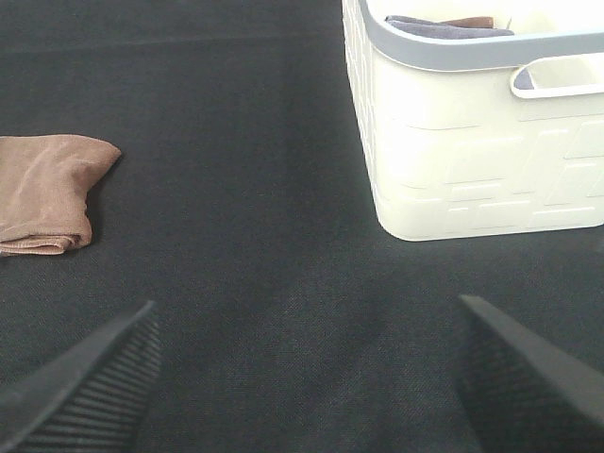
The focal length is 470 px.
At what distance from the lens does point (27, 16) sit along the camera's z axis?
764mm

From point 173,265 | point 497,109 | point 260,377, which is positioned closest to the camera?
point 497,109

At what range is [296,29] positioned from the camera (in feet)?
2.27

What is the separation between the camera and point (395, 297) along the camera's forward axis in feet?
1.31

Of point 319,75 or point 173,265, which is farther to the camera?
point 319,75

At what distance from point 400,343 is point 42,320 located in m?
0.30

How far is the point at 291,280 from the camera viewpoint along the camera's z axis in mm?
417

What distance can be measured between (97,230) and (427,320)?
0.32 m

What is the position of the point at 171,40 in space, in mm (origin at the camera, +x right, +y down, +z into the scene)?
(-191, -248, 692)

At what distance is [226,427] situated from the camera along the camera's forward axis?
0.34 meters

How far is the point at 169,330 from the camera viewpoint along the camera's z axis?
0.39 metres

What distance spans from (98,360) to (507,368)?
77mm

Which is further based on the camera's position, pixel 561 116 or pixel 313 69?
pixel 313 69

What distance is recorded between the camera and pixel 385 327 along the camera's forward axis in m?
0.38

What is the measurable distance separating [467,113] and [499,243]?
171mm

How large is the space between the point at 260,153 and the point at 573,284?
12.88 inches

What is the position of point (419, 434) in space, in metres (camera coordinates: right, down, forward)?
(0.081, 0.156, 0.331)

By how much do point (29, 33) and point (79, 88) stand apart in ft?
0.63

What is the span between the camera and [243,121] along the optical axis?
1.851 ft

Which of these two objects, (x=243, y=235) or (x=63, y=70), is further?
(x=63, y=70)

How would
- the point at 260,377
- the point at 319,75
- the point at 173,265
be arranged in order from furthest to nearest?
the point at 319,75
the point at 173,265
the point at 260,377

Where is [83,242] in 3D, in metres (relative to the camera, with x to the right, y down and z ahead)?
(-0.208, 0.030, 0.453)

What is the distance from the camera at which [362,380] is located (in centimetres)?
35.7
